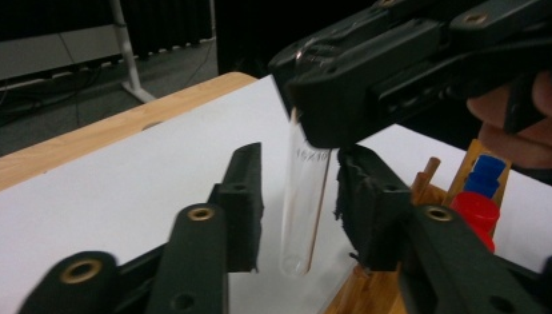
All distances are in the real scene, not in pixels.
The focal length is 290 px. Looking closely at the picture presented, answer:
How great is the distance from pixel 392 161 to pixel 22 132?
1703 mm

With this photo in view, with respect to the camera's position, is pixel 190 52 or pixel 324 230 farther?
pixel 190 52

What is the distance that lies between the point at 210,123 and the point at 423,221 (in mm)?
386

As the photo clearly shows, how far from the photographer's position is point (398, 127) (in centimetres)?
45.7

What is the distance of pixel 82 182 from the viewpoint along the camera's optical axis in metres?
0.314

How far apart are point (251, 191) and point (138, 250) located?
225 mm

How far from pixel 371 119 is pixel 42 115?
1.904 metres

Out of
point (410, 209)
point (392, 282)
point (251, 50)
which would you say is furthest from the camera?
point (251, 50)

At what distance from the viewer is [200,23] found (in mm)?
2373

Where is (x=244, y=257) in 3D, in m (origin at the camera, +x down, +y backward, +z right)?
(0.029, -0.082, -0.009)

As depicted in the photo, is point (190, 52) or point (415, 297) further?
point (190, 52)

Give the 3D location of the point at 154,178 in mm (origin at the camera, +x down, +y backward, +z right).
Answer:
(24, -328, -139)

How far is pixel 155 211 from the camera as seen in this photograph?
0.954ft

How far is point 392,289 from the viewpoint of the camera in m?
0.230

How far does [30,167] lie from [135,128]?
135mm

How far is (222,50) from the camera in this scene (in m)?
1.445

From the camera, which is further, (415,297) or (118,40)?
(118,40)

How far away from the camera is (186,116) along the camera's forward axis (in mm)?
432

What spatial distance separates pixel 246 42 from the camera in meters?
1.306

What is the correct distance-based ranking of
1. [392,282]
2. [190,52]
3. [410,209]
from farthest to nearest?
[190,52]
[392,282]
[410,209]

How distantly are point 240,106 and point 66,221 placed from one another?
285 millimetres

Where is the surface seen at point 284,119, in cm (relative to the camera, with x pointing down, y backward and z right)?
(-5.8, -45.2, 1.3)

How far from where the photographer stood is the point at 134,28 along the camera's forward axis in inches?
77.54
